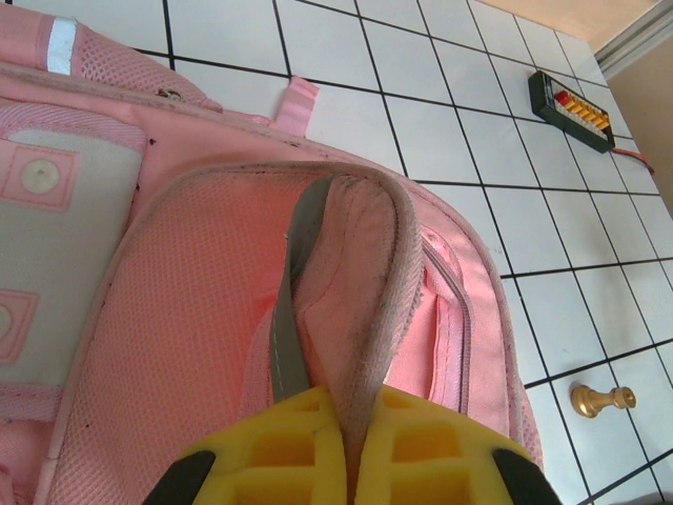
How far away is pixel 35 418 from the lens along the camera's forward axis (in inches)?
6.97

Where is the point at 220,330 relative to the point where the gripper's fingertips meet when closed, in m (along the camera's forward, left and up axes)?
(0.093, 0.053, 0.000)

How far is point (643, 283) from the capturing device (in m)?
0.516

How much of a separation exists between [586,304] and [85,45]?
49.5cm

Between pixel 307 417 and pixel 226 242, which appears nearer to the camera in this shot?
pixel 307 417

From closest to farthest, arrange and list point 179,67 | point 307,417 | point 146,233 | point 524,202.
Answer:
point 307,417 → point 146,233 → point 179,67 → point 524,202

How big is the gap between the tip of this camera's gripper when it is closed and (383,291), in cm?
3.3

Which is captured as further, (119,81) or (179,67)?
(179,67)

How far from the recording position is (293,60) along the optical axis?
1.236 feet

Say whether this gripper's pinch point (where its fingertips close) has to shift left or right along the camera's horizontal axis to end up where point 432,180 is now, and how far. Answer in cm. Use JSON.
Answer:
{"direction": "right", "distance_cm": 9.4}

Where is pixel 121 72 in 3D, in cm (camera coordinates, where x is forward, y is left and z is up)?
(22.9, 11.8, 10.1)

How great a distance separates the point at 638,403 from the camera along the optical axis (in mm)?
428

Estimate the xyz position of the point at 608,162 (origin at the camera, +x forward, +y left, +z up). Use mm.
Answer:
(589, -392, 132)

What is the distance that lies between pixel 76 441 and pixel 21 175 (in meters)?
0.133

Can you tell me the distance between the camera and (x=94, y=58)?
0.746ft

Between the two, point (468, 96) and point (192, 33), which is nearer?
point (192, 33)

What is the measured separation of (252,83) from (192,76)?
49 millimetres

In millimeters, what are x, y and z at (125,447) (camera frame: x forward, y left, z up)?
(165, 84, -77)

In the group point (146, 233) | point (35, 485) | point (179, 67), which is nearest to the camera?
point (35, 485)

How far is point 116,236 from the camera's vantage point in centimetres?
22.0

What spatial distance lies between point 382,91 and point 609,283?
34.4cm

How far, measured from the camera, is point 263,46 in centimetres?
36.5

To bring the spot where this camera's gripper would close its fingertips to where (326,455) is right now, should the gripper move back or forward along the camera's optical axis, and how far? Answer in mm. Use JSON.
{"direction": "back", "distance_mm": 30}

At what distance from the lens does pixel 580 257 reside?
0.474 metres

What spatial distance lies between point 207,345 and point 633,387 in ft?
1.499

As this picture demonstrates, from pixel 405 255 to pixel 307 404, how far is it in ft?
0.114

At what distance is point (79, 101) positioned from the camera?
0.216 metres
